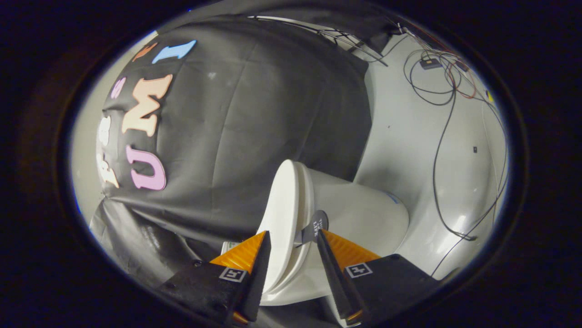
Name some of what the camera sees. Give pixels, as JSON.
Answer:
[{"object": "seat", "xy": [306, 200]}, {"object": "small dark box", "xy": [429, 63]}, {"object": "white toilet", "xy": [364, 214]}]

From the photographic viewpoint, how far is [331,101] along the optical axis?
0.503 meters

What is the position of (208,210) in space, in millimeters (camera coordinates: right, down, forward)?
(-429, 242, 599)

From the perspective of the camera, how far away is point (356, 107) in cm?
51.6

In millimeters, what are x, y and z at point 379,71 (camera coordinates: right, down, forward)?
(372, -485, 418)

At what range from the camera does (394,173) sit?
1.105ft

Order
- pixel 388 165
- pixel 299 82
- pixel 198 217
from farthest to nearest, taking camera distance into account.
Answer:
pixel 198 217
pixel 299 82
pixel 388 165

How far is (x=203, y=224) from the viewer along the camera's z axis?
61.1 centimetres

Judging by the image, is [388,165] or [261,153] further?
[261,153]

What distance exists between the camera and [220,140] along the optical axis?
497 mm

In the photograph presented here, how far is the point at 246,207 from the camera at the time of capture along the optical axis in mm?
621

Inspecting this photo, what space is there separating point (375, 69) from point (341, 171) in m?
0.593

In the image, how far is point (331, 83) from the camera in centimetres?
48.5

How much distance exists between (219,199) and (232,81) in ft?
1.867

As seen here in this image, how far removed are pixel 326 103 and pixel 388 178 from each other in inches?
14.88

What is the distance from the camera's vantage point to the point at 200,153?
1.643ft

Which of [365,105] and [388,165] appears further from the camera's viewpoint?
[365,105]

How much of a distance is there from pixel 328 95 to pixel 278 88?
0.632 feet
